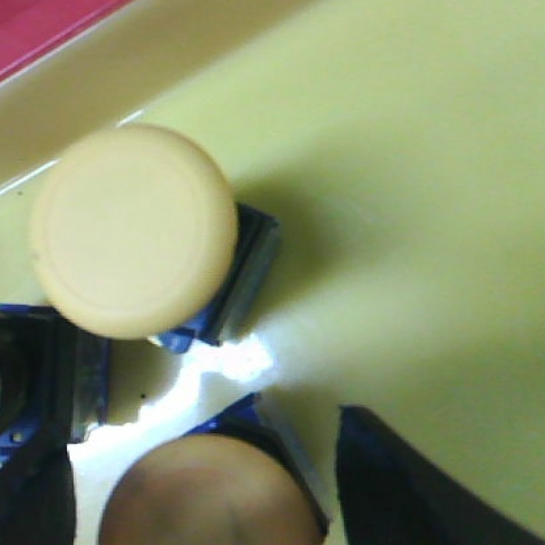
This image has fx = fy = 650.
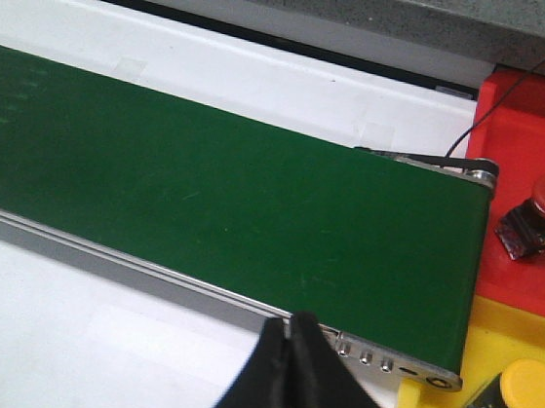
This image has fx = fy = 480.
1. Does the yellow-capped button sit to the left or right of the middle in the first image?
left
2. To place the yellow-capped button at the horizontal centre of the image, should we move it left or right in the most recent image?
left
